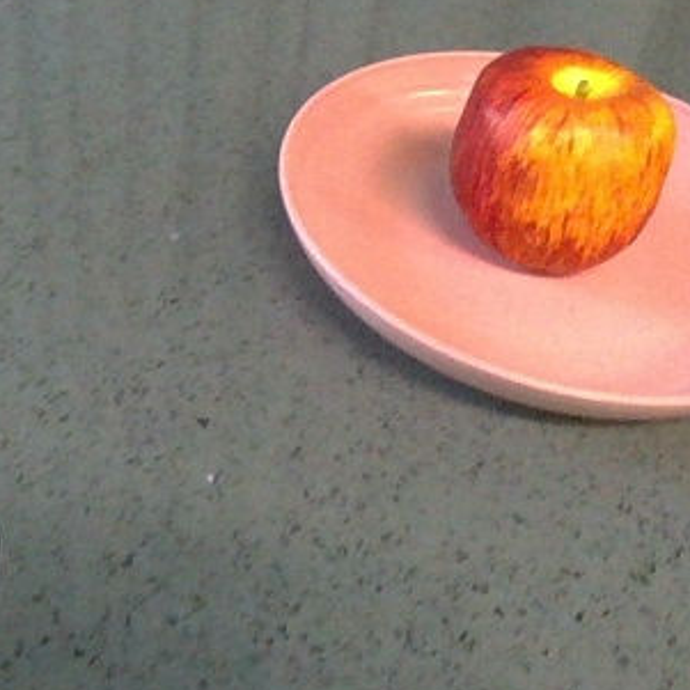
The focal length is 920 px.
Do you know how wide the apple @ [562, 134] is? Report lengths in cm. 6.8 centimeters.
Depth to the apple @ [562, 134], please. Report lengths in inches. 11.0 inches.
